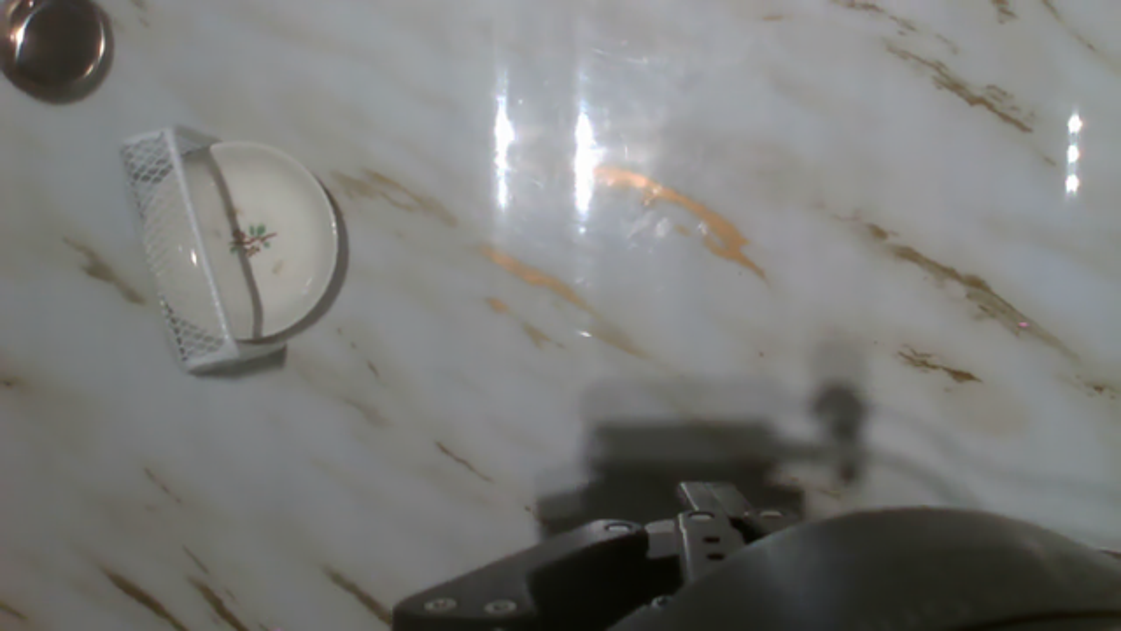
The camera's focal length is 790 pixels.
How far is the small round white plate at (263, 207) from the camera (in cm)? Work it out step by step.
True span ≈ 9.8 cm
Edge pixels: (241, 143), (298, 323)
Span in pixels = √((298 − 241)² + (323 − 143)²) = 189 px
Depth = focal length × true span / span in pixels = 790 × 9.8 / 189 = 41.0 cm
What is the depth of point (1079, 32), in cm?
41.4
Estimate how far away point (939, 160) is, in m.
0.421
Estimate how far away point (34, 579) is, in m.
0.445
